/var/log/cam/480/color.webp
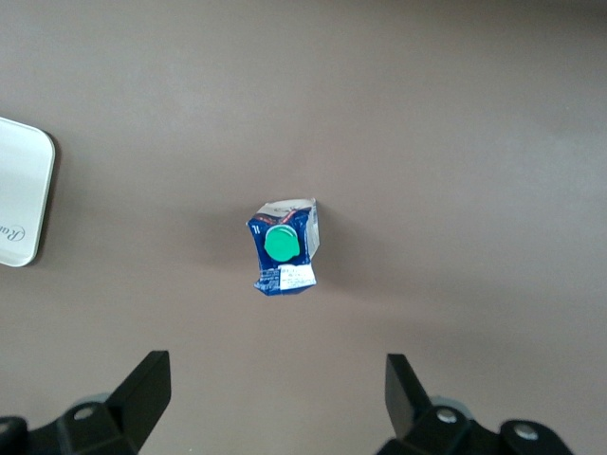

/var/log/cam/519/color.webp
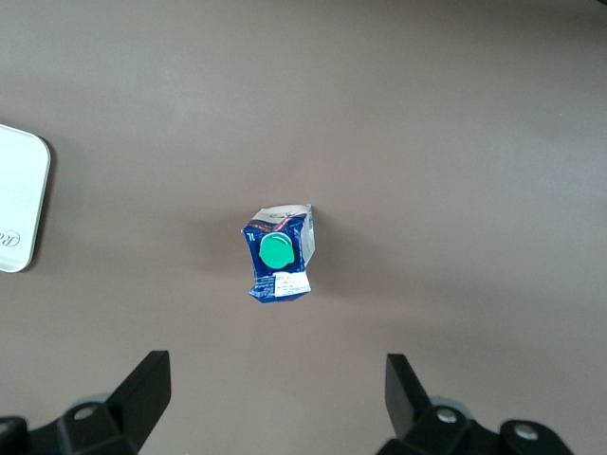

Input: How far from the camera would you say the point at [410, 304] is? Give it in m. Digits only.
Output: 0.550
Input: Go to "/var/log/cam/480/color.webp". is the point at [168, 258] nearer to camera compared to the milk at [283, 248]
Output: No
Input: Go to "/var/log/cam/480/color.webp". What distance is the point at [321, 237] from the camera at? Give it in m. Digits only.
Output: 0.542
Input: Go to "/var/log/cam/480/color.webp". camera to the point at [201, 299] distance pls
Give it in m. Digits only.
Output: 0.569
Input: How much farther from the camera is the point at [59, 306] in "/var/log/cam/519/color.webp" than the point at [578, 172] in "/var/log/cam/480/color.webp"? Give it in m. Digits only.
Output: 0.076
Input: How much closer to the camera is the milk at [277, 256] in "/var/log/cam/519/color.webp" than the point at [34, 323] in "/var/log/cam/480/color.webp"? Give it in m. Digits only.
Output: 0.246
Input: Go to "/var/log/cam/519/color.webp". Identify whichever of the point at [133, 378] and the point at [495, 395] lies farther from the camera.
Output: point at [495, 395]
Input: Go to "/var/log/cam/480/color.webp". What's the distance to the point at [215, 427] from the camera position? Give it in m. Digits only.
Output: 0.602
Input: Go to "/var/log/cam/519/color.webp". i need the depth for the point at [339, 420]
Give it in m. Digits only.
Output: 0.585
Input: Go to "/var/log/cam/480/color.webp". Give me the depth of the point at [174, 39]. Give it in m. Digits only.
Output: 0.513
